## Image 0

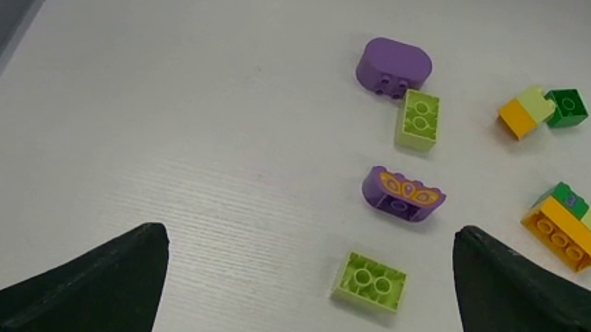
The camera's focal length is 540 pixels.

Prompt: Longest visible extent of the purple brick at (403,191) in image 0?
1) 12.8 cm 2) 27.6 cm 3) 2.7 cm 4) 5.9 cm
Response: 4

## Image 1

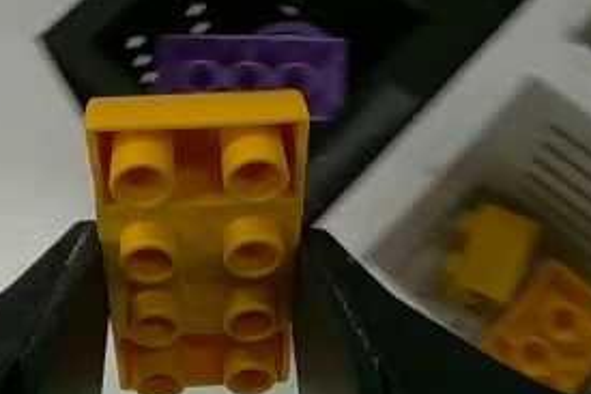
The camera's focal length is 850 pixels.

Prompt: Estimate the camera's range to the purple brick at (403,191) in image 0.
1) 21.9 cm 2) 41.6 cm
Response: 2

